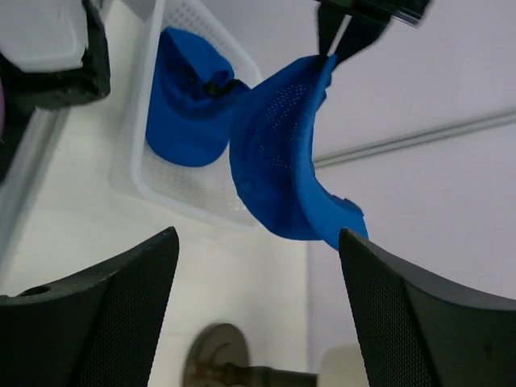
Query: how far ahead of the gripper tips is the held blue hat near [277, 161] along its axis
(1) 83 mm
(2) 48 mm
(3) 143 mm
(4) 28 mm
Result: 3
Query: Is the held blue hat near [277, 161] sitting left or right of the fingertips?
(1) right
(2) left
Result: 1
